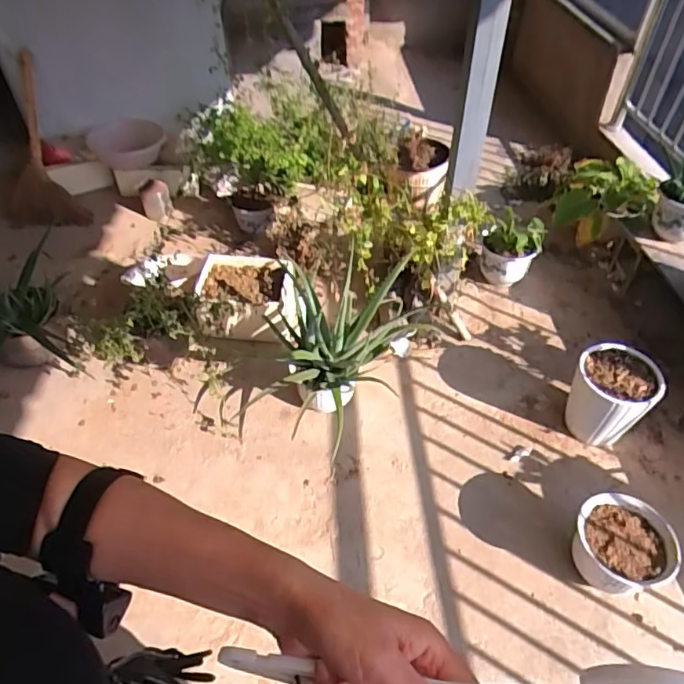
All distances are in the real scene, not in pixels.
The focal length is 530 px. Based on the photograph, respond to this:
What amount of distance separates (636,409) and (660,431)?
0.996ft

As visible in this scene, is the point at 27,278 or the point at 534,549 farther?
the point at 27,278

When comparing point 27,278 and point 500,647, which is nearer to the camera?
point 500,647

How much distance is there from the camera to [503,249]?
2.229m

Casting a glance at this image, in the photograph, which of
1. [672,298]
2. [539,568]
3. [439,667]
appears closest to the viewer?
[439,667]

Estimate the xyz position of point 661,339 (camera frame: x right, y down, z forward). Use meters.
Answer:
(1.239, -0.011, 2.066)

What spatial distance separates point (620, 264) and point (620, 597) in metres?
1.445

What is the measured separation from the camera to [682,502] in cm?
159.9

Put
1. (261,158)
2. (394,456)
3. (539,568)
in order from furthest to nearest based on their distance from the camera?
(261,158) > (394,456) > (539,568)

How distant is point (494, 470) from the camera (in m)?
1.695

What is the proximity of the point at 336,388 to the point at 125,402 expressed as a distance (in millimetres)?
847

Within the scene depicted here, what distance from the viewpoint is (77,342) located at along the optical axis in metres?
2.004

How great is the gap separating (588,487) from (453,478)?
1.344ft

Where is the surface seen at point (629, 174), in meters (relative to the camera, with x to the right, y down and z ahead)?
(1.275, -0.743, 2.364)

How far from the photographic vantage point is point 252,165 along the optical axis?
274.2 centimetres

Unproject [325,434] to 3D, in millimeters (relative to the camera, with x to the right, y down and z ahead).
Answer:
(-54, 315, 1804)

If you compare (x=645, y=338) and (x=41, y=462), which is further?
(x=645, y=338)

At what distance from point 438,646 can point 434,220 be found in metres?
1.712

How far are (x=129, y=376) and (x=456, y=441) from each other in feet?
4.008

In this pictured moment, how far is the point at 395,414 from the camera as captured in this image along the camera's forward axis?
6.197 ft

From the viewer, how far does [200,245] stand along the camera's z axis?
277.6cm

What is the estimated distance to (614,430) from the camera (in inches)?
65.44

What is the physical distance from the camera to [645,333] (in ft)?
7.157
